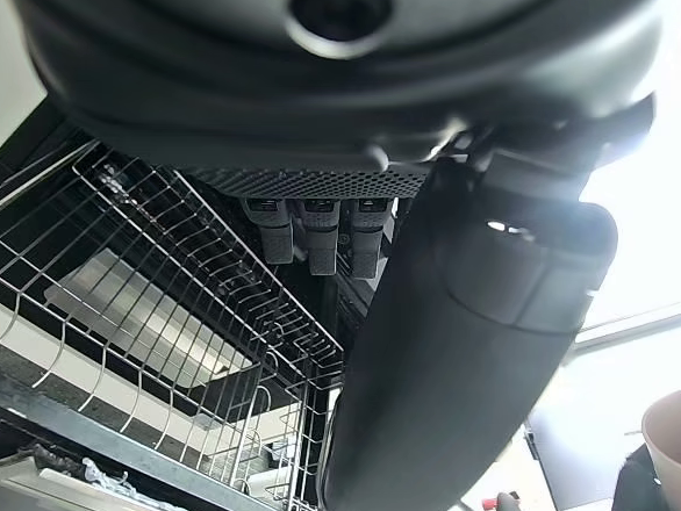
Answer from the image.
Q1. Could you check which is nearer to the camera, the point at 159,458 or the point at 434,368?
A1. The point at 434,368

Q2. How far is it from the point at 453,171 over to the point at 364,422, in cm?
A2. 6.4 cm

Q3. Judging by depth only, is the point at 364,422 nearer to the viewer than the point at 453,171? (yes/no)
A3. No

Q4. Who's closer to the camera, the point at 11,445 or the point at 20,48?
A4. The point at 11,445

